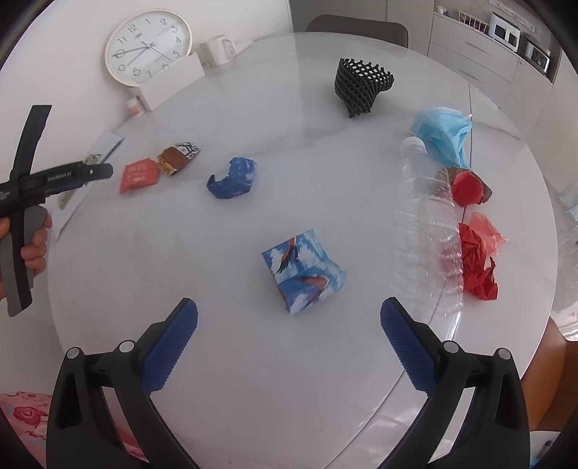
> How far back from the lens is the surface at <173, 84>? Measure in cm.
~43.4 centimeters
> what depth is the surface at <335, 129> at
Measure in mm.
~294 millimeters
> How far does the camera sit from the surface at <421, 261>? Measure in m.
~0.196 meters
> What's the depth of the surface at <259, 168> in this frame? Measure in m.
~0.274 meters
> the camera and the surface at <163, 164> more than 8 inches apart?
yes
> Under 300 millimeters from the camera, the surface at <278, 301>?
yes
